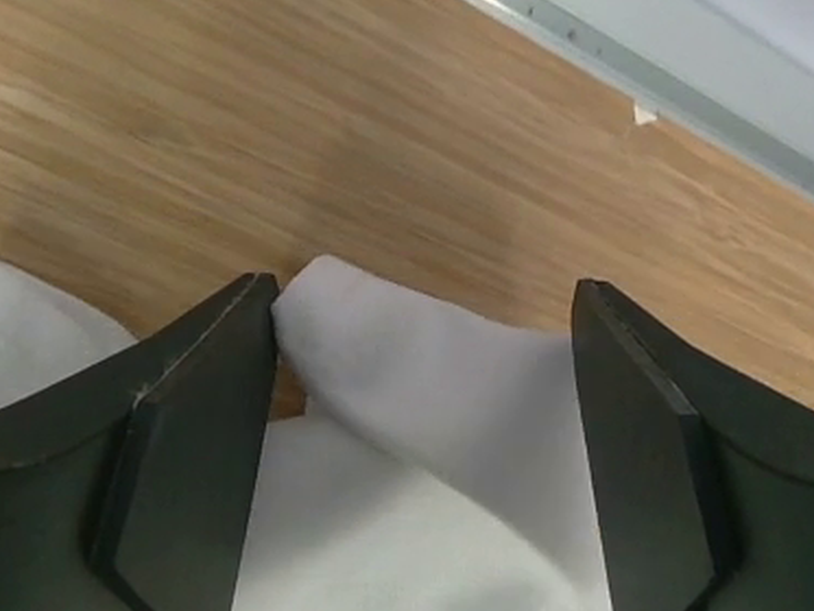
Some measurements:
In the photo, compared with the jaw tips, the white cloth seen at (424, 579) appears lower.
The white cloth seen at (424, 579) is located 2 inches from the end effector's fingertips.
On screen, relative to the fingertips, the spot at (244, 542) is lower.
